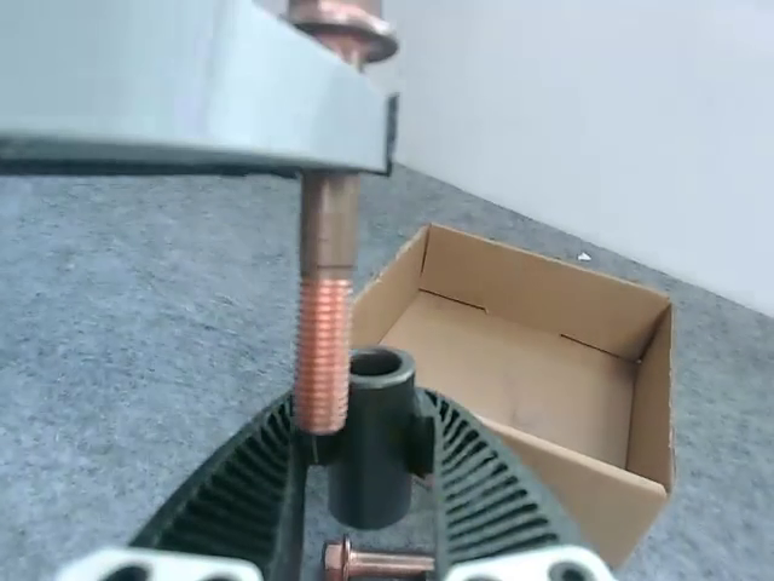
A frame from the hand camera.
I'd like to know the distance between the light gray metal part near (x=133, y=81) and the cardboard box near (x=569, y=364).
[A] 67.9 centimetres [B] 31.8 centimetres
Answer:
[B]
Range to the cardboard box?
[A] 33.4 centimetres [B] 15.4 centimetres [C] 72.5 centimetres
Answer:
[A]
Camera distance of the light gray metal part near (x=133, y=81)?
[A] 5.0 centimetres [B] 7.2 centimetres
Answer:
[A]
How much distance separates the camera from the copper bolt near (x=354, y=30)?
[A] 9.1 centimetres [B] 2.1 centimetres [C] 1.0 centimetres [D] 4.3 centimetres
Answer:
[A]
